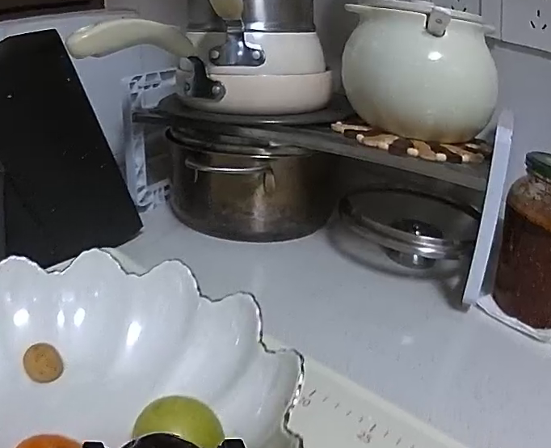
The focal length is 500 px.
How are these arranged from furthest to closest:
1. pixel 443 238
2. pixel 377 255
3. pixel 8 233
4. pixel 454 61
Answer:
pixel 377 255
pixel 443 238
pixel 454 61
pixel 8 233

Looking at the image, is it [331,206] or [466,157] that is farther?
[331,206]

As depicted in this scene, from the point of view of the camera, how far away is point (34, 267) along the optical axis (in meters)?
0.33

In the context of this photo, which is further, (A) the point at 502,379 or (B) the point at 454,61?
(B) the point at 454,61

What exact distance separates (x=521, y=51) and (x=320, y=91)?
240 millimetres

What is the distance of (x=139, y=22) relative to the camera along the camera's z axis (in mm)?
390

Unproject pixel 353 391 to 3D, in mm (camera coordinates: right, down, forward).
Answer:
(57, 112, 328)

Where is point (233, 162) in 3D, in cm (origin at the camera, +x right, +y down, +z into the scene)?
(-4.1, -6.1, 49.9)

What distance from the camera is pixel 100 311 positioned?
32.1cm

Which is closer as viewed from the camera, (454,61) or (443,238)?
(454,61)

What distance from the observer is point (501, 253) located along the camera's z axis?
1.433 feet

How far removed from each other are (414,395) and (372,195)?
0.859 feet

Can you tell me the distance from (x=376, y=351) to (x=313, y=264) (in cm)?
14.2

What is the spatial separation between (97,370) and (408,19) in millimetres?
388

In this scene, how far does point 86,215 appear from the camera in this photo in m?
0.46

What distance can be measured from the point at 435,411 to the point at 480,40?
13.01 inches

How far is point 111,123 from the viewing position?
20.83 inches

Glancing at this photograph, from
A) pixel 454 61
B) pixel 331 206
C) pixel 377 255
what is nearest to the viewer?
pixel 454 61

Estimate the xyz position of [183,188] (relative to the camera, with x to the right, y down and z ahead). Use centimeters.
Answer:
(-9.9, -4.0, 54.1)

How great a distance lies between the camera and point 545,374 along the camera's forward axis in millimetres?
363

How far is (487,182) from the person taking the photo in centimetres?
38.3

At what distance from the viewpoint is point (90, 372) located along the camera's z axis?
1.001 ft

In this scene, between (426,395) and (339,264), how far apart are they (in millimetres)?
196
